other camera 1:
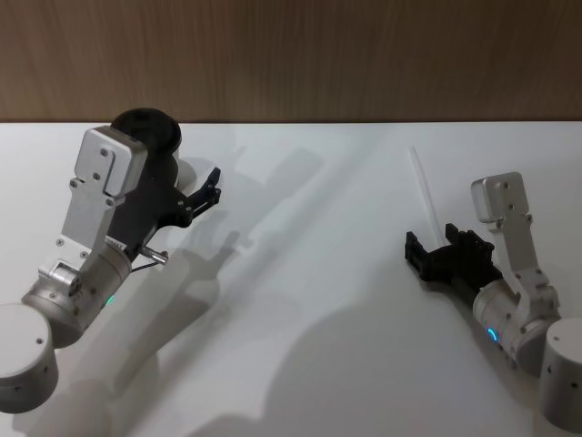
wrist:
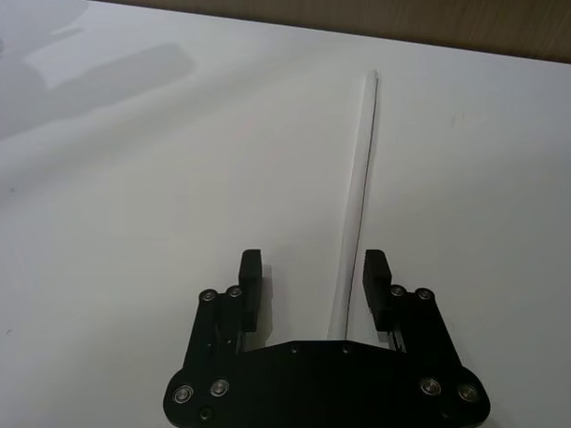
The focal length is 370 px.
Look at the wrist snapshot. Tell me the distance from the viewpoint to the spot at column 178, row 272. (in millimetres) 188
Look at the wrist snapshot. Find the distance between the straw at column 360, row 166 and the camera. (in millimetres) 238
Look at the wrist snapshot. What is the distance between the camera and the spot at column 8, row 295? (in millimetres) 183
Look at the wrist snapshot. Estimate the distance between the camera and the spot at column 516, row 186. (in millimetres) 225
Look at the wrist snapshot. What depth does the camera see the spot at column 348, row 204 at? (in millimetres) 219
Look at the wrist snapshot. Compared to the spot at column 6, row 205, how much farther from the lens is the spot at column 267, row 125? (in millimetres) 48
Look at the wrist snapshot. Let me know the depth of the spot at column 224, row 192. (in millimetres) 225
